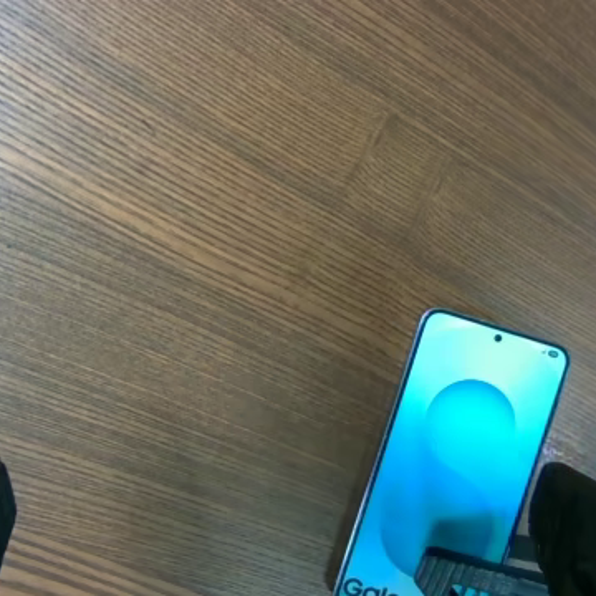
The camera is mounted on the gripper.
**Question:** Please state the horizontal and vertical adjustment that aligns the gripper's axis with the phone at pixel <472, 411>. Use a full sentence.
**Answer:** To line the gripper up with the phone at pixel <472, 411> in its own frame, it should move 0.090 meters to the right and 0.085 meters down.

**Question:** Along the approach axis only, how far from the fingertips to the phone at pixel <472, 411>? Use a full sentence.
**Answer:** Moving straight along its axis, the tool tip reaches the level of the phone at pixel <472, 411> after 0.132 meters.

